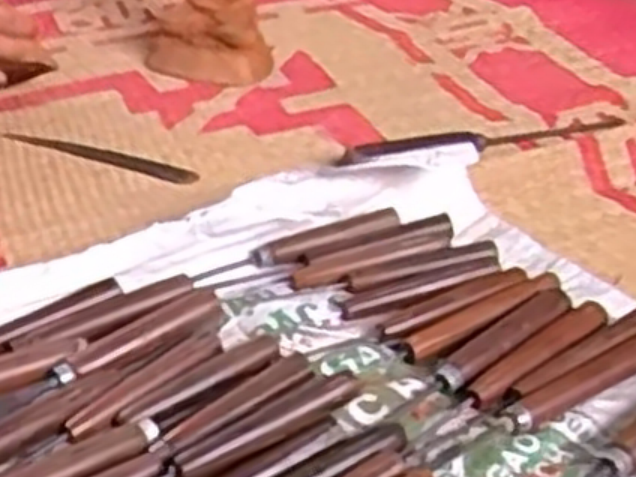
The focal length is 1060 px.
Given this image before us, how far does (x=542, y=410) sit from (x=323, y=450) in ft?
0.404

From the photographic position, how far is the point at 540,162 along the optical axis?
80.2cm

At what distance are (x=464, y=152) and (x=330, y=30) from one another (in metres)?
0.424

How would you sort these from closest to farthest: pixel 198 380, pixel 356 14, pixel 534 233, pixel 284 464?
pixel 284 464 < pixel 198 380 < pixel 534 233 < pixel 356 14

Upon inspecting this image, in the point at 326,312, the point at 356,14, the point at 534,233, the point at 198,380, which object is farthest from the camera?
the point at 356,14

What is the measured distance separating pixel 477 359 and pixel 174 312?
18.9cm

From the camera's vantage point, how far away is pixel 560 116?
0.909 meters

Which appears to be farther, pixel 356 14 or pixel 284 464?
pixel 356 14

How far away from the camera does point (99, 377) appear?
24.27 inches

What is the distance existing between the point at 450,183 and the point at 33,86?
0.440 metres

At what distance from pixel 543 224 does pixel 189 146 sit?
303 mm

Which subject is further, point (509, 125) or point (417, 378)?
point (509, 125)

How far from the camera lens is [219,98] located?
0.972m

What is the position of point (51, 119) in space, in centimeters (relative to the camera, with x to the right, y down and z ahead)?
(-23.7, -10.5, 95.4)

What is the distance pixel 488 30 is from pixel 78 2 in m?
0.444

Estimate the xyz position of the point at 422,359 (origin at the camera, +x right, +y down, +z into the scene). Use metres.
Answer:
(0.062, 0.072, 0.630)

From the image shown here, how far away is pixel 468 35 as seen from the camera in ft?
3.614

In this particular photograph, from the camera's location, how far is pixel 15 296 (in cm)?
67.2

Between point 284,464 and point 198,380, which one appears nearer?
point 284,464

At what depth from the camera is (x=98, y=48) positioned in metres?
1.096

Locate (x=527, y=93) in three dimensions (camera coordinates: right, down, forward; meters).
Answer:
(0.189, -0.130, 0.970)

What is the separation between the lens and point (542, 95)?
37.64 inches

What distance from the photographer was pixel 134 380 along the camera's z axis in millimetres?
612
